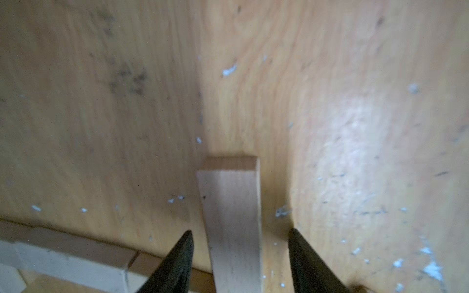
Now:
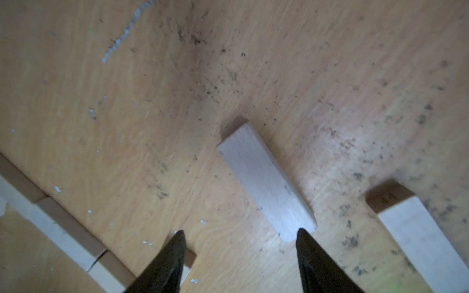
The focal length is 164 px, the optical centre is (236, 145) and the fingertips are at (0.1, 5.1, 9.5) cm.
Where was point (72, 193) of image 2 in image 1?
[51, 200]
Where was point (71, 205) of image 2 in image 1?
[62, 219]
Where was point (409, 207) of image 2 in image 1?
out of view
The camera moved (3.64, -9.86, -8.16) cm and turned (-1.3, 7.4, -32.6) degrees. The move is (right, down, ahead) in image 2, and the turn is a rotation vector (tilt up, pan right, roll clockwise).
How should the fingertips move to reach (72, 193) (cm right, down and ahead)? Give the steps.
Same point in image 1: (51, 200)
Lens distortion: small
Without the rotation = (51, 200) rotated by (1.3, -7.4, 32.6) degrees = (-5, 71)
Parallax in y = 71 − 193 = -122 px
Pixels from centre = 71 − 145 = -74 px
Depth = (focal length × move down − pixels from centre × move ahead) ÷ parallax = (164 × (-9.86) − (-74) × (-8.16)) ÷ (-122) = (-1617.04 − 603.84) ÷ (-122) = -2220.88 ÷ (-122) = 18.2 cm
Right of the camera ≈ -18.3 cm
Down from the camera ≈ 5.0 cm
From the fingertips = (right, down, depth) − fingertips = (-18.3, 5.0, 18.2) − (0.1, 5.1, 9.5) = (-18.4, -0.1, 8.7) cm
Between the fingers? no
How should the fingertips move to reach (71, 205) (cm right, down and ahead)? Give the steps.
Same point in image 1: (62, 219)
Lens distortion: small
Without the rotation = (62, 219) rotated by (1.3, -7.4, 32.6) degrees = (-4, 98)
Parallax in y = 98 − 205 = -107 px
Pixels from centre = 98 − 145 = -47 px
Depth = (focal length × move down − pixels from centre × move ahead) ÷ parallax = (164 × (-9.86) − (-47) × (-8.16)) ÷ (-107) = (-1617.04 − 383.52) ÷ (-107) = -2000.56 ÷ (-107) = 18.7 cm
Right of the camera ≈ -19.0 cm
Down from the camera ≈ 6.5 cm
From the fingertips = (right, down, depth) − fingertips = (-19.0, 6.5, 18.7) − (0.1, 5.1, 9.5) = (-19.1, 1.4, 9.2) cm
Between the fingers? no
